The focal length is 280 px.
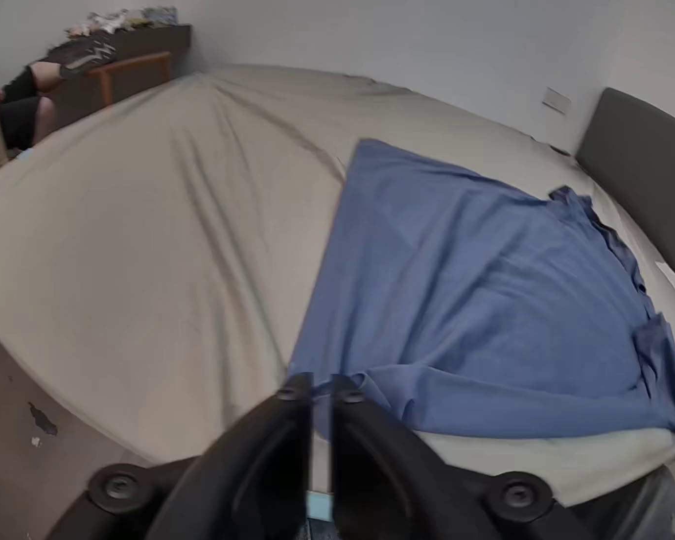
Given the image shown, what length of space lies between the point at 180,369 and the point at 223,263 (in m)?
0.108

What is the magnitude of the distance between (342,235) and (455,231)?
0.158 m

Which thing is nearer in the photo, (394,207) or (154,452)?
(154,452)

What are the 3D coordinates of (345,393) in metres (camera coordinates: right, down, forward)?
(0.003, 0.043, 0.091)

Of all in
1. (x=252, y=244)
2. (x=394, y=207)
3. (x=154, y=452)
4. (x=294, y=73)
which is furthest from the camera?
(x=294, y=73)

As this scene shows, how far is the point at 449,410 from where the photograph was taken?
18.4 centimetres

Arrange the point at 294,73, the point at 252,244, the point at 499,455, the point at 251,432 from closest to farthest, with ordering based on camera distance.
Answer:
the point at 251,432, the point at 499,455, the point at 252,244, the point at 294,73

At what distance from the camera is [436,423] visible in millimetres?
179

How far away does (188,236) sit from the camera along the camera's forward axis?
10.24 inches

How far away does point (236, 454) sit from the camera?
56 mm

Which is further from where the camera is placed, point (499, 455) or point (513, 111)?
point (513, 111)

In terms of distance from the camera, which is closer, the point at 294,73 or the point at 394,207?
the point at 394,207

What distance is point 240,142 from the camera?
0.430 m

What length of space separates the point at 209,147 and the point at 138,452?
0.438 meters

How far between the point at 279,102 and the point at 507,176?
0.615 m

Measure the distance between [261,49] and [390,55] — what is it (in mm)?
662

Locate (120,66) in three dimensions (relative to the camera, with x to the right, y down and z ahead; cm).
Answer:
(-86.6, -80.2, 67.6)

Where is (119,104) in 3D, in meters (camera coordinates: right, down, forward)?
(-0.657, -0.490, 0.566)

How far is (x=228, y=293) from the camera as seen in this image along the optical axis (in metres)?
0.225

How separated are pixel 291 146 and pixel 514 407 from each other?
478 millimetres

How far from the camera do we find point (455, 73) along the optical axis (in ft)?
3.458

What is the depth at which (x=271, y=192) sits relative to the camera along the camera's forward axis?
337mm

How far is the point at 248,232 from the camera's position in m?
0.279
